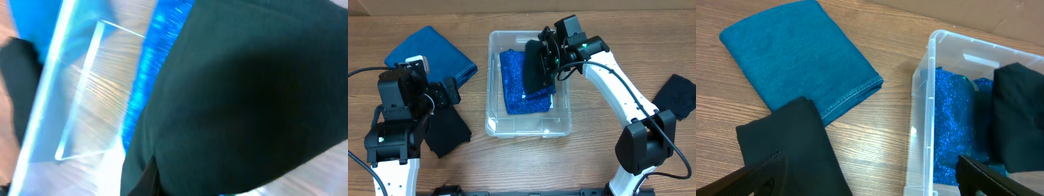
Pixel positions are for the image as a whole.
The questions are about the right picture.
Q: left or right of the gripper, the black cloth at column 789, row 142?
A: left
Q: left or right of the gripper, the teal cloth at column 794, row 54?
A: left
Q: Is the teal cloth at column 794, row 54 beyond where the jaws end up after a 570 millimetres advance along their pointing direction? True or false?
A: false
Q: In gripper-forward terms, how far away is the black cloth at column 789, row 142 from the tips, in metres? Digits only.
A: 0.153
